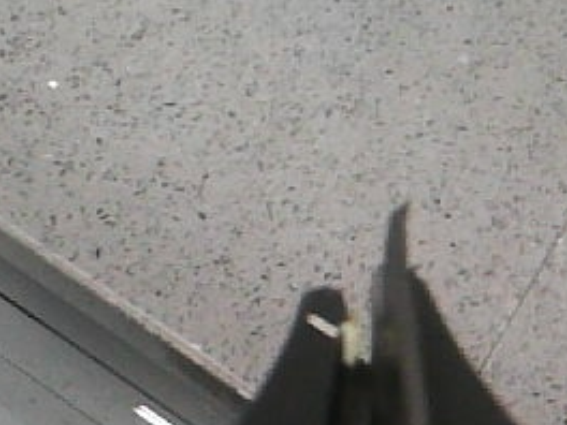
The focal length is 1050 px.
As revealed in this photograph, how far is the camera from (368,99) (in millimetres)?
373

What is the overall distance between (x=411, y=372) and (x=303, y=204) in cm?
26.2

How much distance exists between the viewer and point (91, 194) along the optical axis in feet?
1.175

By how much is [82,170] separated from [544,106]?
16.2 centimetres

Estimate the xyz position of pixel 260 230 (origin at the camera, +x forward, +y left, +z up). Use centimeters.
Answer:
(35.1, 0.7, -0.6)

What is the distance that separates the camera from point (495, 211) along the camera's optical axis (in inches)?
13.87

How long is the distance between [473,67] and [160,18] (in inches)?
4.61

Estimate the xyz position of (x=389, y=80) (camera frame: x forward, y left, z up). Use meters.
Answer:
(0.376, -0.038, 0.047)

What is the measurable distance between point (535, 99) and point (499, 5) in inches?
1.69

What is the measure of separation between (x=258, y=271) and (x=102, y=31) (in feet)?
0.367

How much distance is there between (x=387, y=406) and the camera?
0.095 m

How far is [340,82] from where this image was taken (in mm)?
376

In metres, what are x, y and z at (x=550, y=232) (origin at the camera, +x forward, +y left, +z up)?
(0.349, -0.088, -0.007)

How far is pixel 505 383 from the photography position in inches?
12.90

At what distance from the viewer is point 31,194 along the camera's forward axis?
35.9 cm

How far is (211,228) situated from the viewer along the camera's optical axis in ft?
1.153

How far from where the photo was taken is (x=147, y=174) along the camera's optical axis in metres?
0.361
